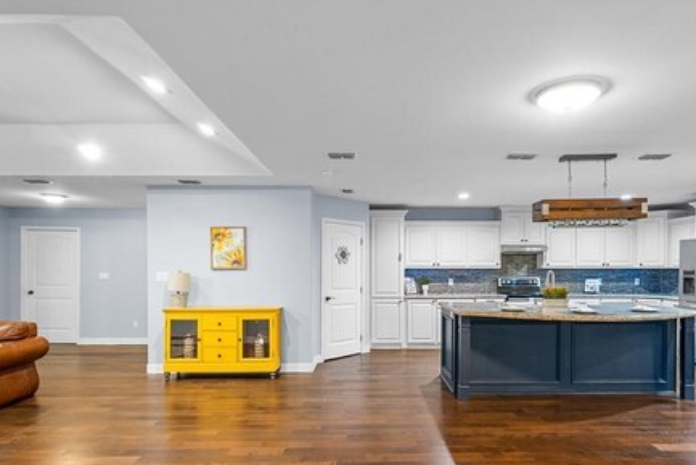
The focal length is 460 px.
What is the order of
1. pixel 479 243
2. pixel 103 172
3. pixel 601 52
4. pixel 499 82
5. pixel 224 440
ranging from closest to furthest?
pixel 601 52 → pixel 499 82 → pixel 224 440 → pixel 103 172 → pixel 479 243

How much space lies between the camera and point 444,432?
137 inches

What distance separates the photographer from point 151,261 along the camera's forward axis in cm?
602

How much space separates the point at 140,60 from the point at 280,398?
10.6 ft

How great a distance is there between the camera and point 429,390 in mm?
4792

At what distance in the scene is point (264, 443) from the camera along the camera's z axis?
3.37 meters

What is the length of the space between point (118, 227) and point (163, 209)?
113 inches

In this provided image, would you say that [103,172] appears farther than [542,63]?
Yes

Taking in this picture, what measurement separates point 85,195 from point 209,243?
91.3 inches

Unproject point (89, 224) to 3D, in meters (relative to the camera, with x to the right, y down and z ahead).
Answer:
(-4.45, -0.09, 8.42)

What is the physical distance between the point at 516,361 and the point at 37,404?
15.6 feet

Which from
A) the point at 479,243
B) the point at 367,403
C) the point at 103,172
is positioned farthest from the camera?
the point at 479,243

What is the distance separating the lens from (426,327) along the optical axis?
293 inches

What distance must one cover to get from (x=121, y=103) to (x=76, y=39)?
1.26 metres

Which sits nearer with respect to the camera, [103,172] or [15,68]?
[15,68]

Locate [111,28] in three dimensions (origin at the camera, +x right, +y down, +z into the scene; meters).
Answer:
(-1.09, -0.94, 2.33)

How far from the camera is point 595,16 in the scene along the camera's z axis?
6.33ft

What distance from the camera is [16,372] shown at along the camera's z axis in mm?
4598

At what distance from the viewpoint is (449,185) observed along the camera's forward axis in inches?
229

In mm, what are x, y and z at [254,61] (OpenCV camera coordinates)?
(-467, -866, 2503)

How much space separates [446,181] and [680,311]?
284 centimetres

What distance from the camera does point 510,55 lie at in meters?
2.30

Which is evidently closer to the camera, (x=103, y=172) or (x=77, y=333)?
(x=103, y=172)
